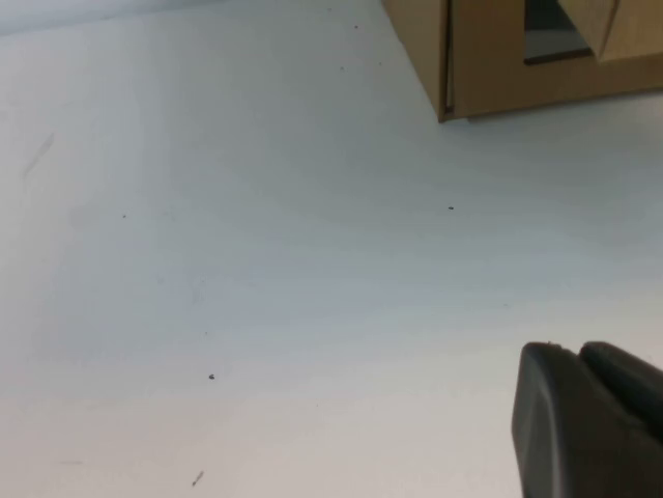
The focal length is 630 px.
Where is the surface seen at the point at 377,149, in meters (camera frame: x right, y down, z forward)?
(0.035, -0.072, 0.421)

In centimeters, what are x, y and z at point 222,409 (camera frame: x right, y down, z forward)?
(-4.5, 6.7, 27.6)

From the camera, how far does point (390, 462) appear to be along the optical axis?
0.249 meters

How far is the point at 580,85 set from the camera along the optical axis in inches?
16.77

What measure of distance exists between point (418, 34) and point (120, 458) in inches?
14.08

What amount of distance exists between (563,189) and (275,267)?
17.4 cm

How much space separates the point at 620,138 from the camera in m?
0.401

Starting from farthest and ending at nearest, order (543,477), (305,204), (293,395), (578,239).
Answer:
(305,204), (578,239), (293,395), (543,477)

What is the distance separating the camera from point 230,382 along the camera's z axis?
11.28 inches

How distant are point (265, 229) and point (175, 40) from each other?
32.2 centimetres

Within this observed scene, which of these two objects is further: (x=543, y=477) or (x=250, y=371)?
(x=250, y=371)

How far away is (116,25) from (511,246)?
503 millimetres

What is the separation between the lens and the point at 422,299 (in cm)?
31.2

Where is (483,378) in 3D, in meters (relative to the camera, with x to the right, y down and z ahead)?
(0.069, 0.052, 0.274)

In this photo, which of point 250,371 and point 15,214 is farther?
point 15,214

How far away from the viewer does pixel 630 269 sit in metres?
0.314

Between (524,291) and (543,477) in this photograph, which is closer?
(543,477)

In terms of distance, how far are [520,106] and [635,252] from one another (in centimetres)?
15.0

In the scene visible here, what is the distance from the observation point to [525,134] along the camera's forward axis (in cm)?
41.6

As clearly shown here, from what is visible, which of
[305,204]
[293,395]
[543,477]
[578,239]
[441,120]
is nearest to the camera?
[543,477]

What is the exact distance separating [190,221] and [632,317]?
9.68 inches

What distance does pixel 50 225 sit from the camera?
0.394m

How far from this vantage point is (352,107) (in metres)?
0.469
